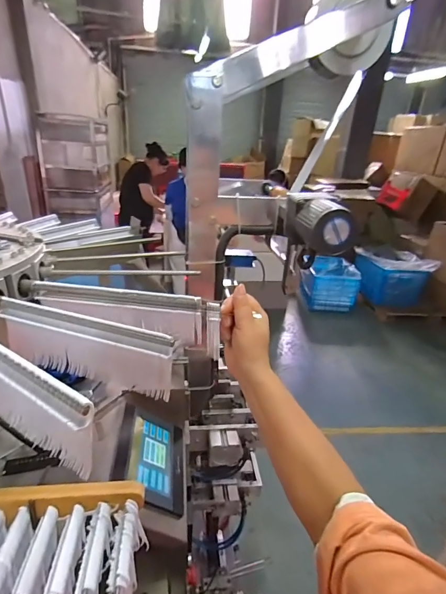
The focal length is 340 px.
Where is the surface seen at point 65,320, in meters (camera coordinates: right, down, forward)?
(-0.172, 0.026, 0.368)

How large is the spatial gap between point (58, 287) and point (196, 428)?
22.23 inches

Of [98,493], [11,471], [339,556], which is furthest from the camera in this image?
[11,471]

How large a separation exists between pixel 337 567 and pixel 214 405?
63.0 cm

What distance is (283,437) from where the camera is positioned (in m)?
0.396

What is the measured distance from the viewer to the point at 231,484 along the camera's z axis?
977 mm

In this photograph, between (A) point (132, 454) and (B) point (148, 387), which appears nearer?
(B) point (148, 387)

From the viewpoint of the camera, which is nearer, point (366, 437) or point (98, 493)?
point (98, 493)

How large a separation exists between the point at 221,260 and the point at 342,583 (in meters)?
0.482

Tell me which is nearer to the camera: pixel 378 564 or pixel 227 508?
pixel 378 564

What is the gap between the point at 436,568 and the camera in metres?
0.275

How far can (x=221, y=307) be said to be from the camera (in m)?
0.434

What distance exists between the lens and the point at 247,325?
425 millimetres

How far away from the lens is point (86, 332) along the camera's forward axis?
35.7 centimetres

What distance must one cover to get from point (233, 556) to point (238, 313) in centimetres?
121.9

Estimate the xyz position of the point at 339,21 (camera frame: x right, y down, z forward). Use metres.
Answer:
(0.193, -0.459, 0.601)

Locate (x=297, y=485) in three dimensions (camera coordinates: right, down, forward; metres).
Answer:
(0.084, 0.215, 0.379)

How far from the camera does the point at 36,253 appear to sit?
1.543 feet

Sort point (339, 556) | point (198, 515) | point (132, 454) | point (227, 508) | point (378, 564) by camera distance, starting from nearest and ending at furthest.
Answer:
point (378, 564) → point (339, 556) → point (132, 454) → point (227, 508) → point (198, 515)

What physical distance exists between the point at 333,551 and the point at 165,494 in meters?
0.333

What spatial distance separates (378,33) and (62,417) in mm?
789

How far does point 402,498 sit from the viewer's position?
1685 millimetres

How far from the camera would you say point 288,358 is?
8.684 feet
